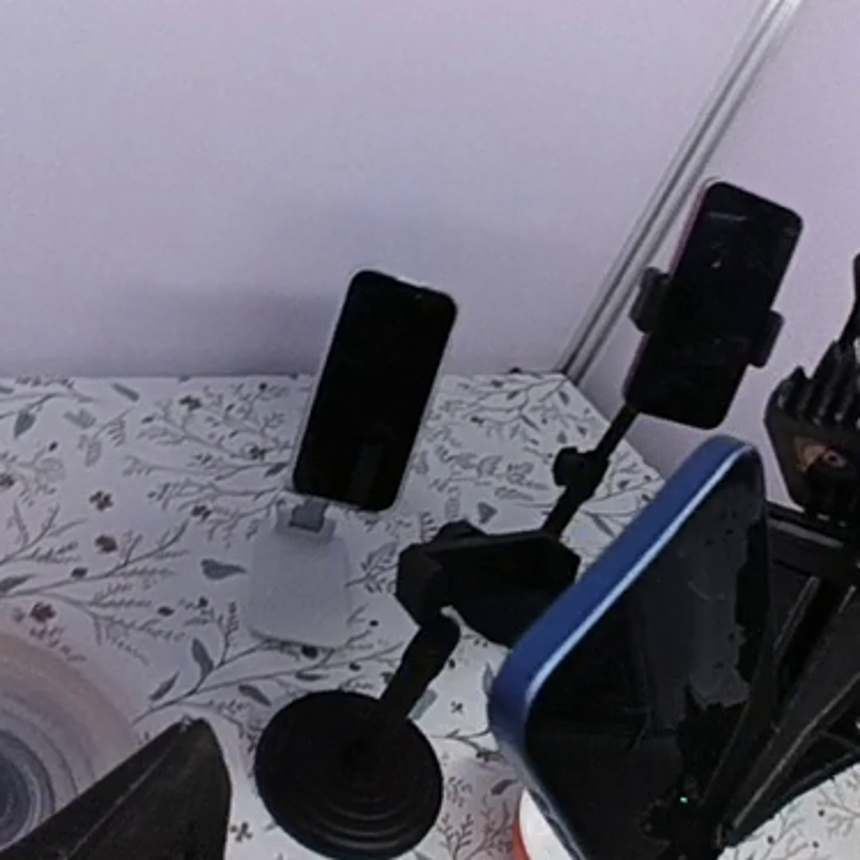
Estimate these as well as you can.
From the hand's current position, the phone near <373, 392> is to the left.
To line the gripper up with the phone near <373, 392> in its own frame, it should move 10 cm to the left and 12 cm down.
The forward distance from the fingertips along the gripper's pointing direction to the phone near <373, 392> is 36 cm.
